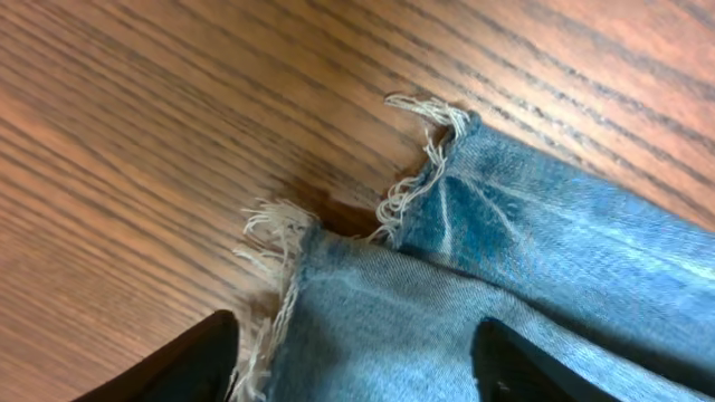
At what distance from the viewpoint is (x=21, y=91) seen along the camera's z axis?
115 millimetres

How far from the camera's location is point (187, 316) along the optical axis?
0.139 meters

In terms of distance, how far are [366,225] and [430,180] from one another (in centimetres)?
2.5

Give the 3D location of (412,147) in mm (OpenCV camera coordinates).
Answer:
(16, -16, 109)

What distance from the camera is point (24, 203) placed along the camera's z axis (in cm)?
12.8

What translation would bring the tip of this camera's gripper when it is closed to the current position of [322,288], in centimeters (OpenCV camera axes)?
(-1.1, -0.4, 2.9)

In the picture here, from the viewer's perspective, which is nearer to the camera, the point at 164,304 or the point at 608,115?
the point at 608,115

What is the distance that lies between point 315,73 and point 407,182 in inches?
1.67

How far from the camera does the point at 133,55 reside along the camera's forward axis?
0.354ft

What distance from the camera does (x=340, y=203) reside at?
117mm

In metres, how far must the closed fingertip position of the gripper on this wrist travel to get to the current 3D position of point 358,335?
0.037

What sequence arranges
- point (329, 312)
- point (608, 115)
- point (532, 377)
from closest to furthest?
point (532, 377) → point (608, 115) → point (329, 312)

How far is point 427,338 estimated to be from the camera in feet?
0.416

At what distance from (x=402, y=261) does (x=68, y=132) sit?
11.7cm

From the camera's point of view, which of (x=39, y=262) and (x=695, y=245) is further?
(x=39, y=262)

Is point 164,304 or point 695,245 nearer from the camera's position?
point 695,245

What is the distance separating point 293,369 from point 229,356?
0.053m

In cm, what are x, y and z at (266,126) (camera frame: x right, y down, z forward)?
(-2.8, -2.3, 11.1)

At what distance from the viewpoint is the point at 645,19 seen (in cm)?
9.3

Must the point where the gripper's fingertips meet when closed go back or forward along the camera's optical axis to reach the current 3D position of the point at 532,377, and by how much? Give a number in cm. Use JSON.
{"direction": "back", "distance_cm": 2.9}

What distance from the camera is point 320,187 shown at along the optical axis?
0.116 m

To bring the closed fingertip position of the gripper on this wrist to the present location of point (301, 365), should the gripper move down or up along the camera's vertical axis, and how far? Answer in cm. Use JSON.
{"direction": "down", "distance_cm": 2.8}

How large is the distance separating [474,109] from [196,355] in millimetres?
93

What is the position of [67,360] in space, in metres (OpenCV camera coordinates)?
(-0.123, 0.067, 0.152)

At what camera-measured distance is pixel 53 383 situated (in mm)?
157

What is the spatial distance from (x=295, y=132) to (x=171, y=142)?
4.1 centimetres

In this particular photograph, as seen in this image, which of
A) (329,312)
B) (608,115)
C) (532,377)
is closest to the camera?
(532,377)
